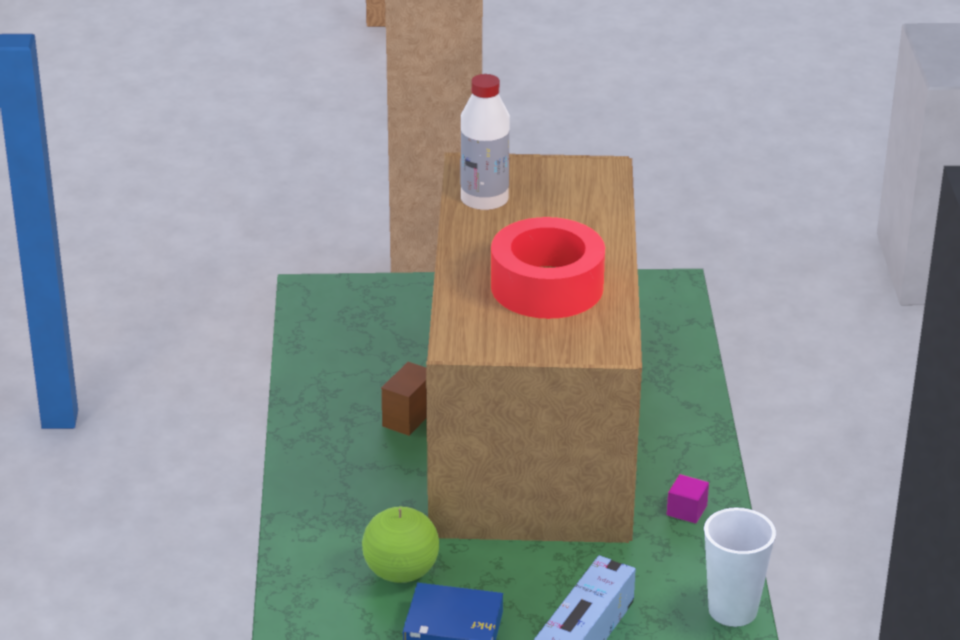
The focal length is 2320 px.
> Please tell me the depth of the spot at (573, 606) as seen from the camera. Report lengths in feet.
7.3
> Please tell me the depth of the cup @ (737, 563) as seen from the camera. Report lengths in feet.
7.3
> Please tell me the depth of the block @ (405, 399) as seen from the camera. Report lengths in feet.
8.2
> Please tell me the depth of the spot at (934, 413) as seen from the camera. Report lengths in feet.
9.2
> Please tell me the depth of the spot at (411, 386) as seen from the camera. Report lengths in feet.
8.3
